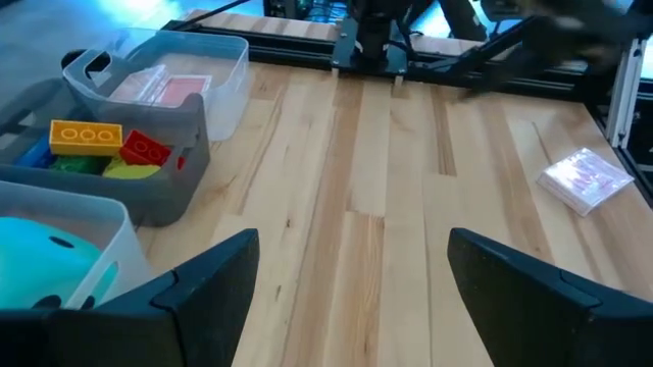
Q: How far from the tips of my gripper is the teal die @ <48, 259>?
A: about 228 mm
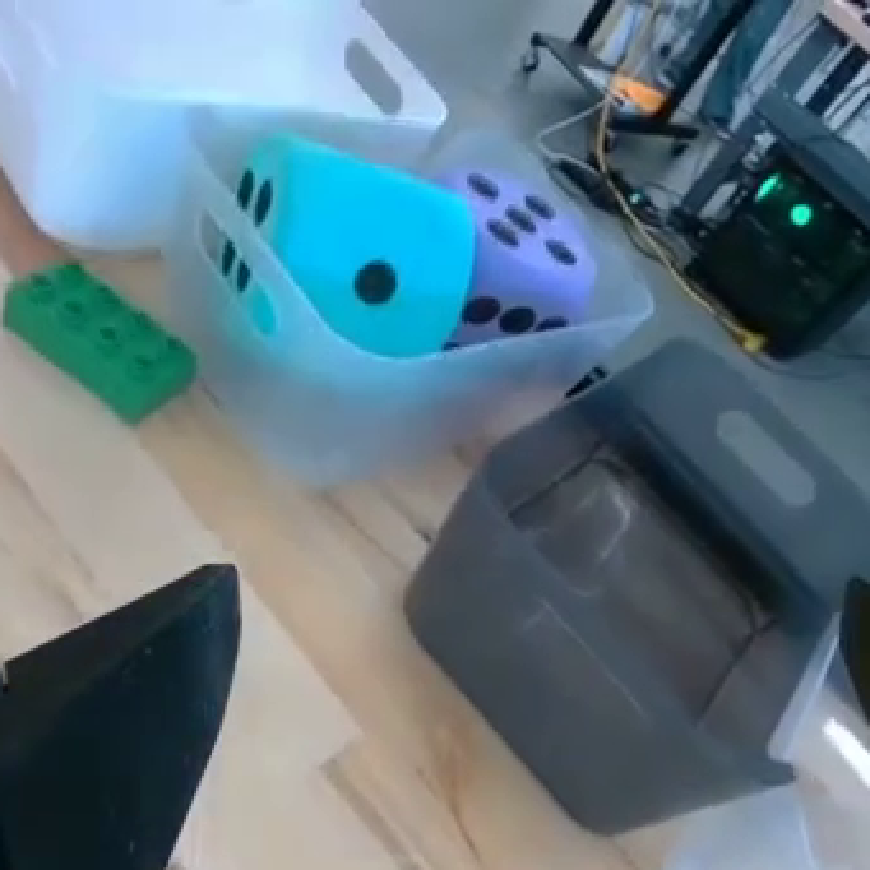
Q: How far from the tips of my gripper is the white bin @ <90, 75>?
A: about 280 mm
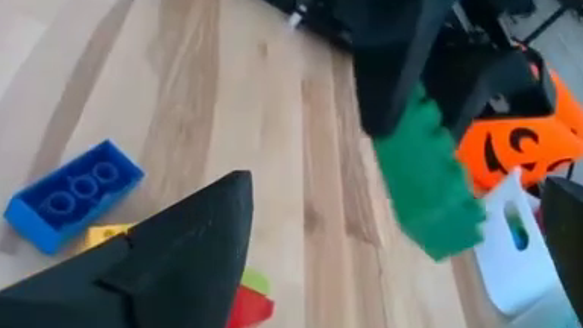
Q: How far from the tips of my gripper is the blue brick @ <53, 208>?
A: about 227 mm
